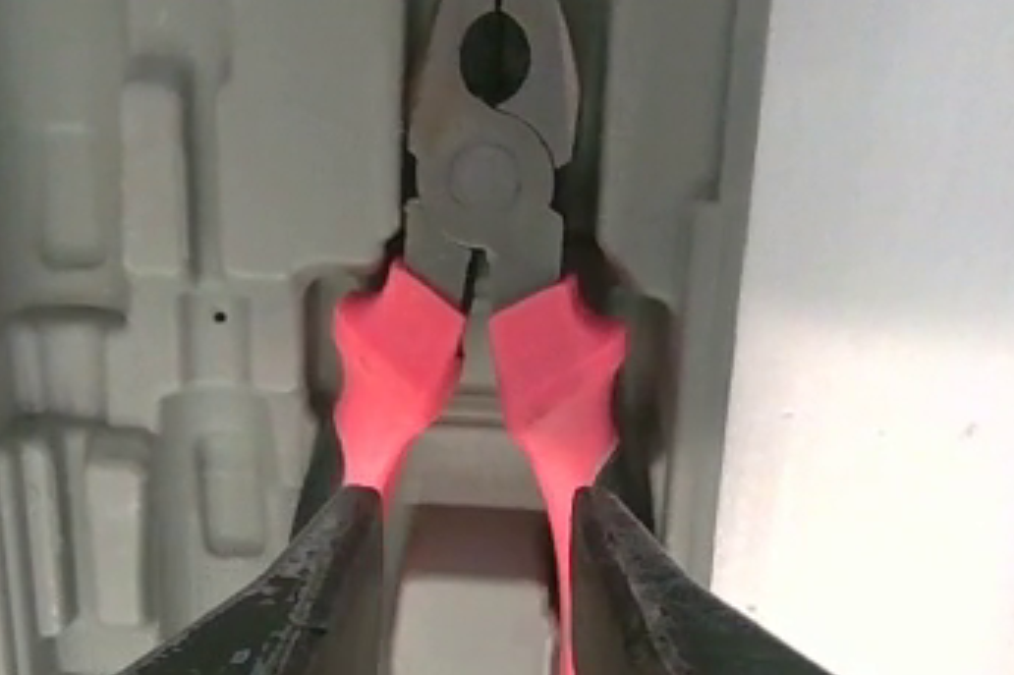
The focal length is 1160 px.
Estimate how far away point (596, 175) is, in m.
0.172
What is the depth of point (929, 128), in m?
0.181
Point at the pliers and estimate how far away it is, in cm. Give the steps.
Location: (493, 101)
Opposite edges: (337, 349), (615, 380)
Span in pixels = √((615 − 337)² + (380 − 349)²) = 280 px
Real span ≈ 4.3 cm
Distance = focal length × real span / span in pixels = 1160 × 4.3 / 280 = 17.8 cm
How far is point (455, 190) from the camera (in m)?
0.170
